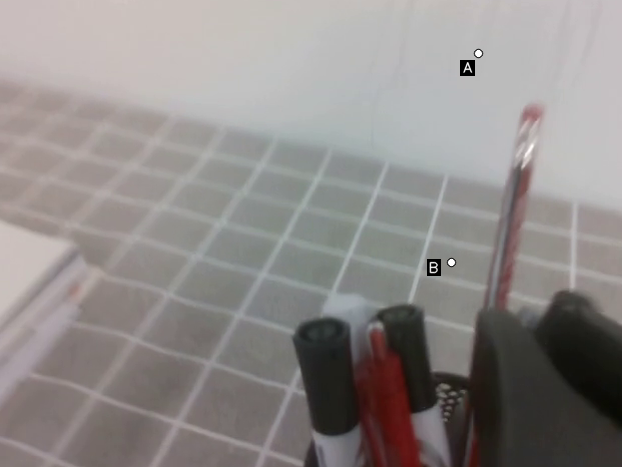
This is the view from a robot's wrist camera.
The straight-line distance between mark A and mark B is fifteen centimetres.
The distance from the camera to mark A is forty-two centimetres.
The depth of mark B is forty-two centimetres.
